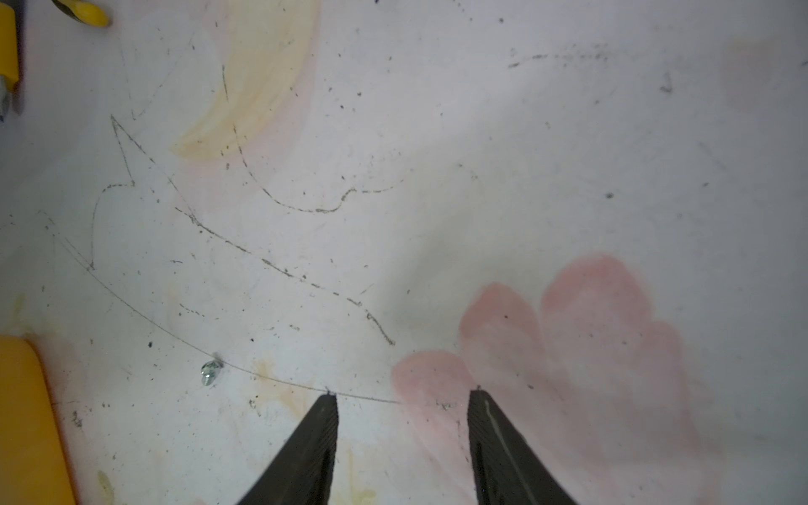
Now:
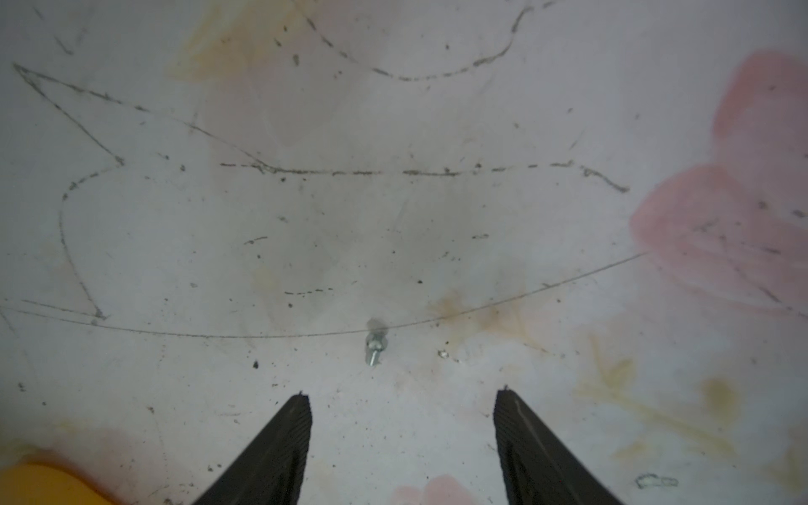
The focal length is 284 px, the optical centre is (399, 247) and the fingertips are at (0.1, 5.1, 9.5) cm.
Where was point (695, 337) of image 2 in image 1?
[426, 503]
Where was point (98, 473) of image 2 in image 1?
[51, 369]
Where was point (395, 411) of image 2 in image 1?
[213, 431]
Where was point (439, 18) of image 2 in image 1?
[304, 174]
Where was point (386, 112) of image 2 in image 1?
[262, 217]
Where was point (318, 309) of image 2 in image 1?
[193, 326]
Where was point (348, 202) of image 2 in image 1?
[228, 263]
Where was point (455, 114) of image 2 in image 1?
[299, 236]
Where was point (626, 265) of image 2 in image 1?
[384, 405]
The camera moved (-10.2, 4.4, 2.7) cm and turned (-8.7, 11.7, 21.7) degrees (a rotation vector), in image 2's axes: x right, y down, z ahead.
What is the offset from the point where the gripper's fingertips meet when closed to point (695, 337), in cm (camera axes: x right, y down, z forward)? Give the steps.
Match in image 1: (426, 503)
Lens distortion: small
Without the rotation = (426, 503) rotated by (8.7, -11.7, -21.7) degrees = (443, 416)
Shift in x = 443 - 695 = -252 px
Pixels from centre = 443 - 399 = 44 px
Depth = (focal length * move right - pixels from centre * move ahead) / shift = (284 * (-10.2) - 44 * 2.7) / (-252) = (-2896.8 - 118.8) / (-252) = -3015.6 / (-252) = 12.0 cm
Right of the camera ≈ 12.5 cm
Down from the camera ≈ 3.5 cm
Offset = (right, down, depth) - fingertips = (12.5, 3.5, 12.0) - (0.1, 5.1, 9.5) = (12.4, -1.6, 2.5) cm
If I closed now, would that point be between the fingertips? no
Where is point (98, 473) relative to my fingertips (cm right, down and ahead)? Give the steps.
Match in image 1: (51, 369)
Lens distortion: small, but non-square pixels can throw off triangulation
Depth by eye ≈ 16.8 cm
Right of the camera ≈ -17.9 cm
Down from the camera ≈ 12.5 cm
Offset = (right, down, depth) - fingertips = (-17.9, 12.5, 16.8) - (0.1, 5.1, 9.5) = (-18.0, 7.4, 7.3) cm
If I closed now, would that point be between the fingertips? no
